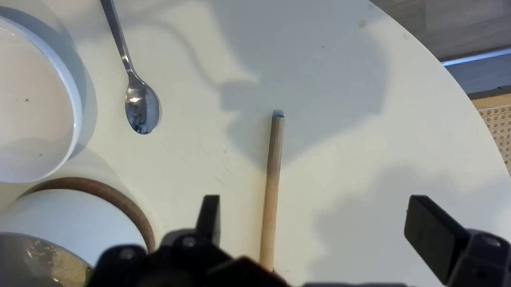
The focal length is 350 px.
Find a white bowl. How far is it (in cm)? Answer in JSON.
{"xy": [11, 93], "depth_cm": 38.4}
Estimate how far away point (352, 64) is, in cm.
35.9
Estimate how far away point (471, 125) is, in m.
0.381
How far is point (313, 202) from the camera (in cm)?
43.3
